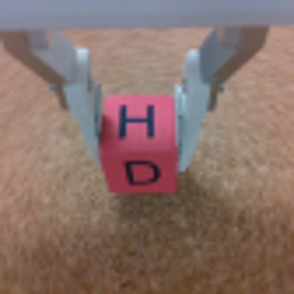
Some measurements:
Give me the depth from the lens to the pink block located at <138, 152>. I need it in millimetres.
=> 166
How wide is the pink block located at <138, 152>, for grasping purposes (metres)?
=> 0.032
